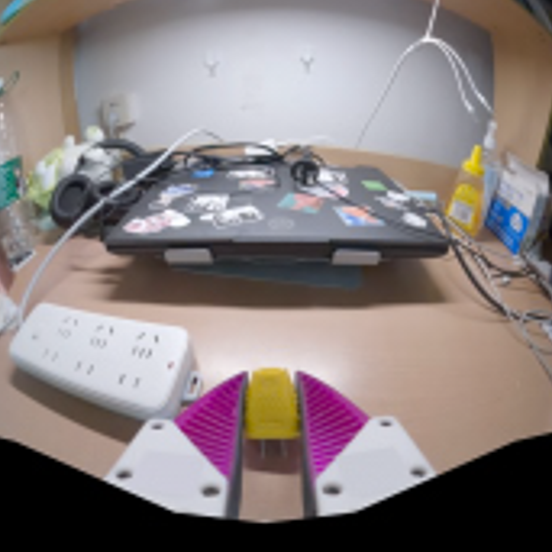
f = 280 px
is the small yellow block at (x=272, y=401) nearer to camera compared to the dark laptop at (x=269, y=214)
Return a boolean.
True
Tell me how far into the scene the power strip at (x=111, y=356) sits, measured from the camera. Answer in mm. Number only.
173
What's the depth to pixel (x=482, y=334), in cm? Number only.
23.0
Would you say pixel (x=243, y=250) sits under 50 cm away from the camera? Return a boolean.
True
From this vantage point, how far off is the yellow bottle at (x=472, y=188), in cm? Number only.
33.9
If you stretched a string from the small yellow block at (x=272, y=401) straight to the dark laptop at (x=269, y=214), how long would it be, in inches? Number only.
7.6
